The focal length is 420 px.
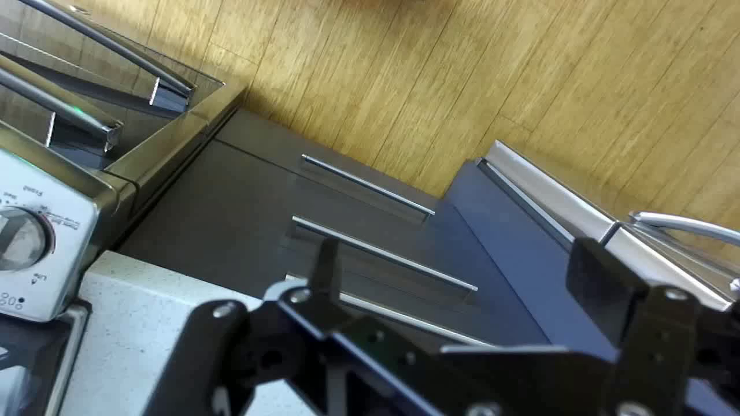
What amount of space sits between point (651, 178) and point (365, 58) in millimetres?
981

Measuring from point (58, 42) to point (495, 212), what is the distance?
3.445ft

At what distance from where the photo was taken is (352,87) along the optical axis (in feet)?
3.95

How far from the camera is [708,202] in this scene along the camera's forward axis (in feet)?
4.57

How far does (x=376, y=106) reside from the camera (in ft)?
4.04

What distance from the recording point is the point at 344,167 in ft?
3.72

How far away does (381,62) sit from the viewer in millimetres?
1181

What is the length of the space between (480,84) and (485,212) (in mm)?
385

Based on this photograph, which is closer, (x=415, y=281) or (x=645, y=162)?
(x=415, y=281)

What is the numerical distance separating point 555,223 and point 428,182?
512 mm

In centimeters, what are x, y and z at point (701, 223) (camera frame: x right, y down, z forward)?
(63.3, 2.6, 81.9)

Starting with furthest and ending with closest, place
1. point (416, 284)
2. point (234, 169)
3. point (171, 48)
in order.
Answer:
point (171, 48) > point (234, 169) > point (416, 284)

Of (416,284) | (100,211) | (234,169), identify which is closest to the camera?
(100,211)

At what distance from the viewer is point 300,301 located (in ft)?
0.37

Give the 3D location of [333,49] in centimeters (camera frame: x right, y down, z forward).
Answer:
(-11.0, -43.9, 116.2)

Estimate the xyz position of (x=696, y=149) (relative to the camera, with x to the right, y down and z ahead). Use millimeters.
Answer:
(1007, -186, 1322)

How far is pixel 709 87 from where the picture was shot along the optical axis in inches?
49.19

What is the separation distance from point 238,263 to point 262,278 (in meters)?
0.04

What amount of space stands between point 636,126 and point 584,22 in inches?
14.25

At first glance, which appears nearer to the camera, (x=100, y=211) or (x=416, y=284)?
(x=100, y=211)

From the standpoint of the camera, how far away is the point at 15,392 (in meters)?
0.36

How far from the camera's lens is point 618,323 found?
5.10 inches

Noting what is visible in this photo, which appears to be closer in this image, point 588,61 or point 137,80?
point 137,80
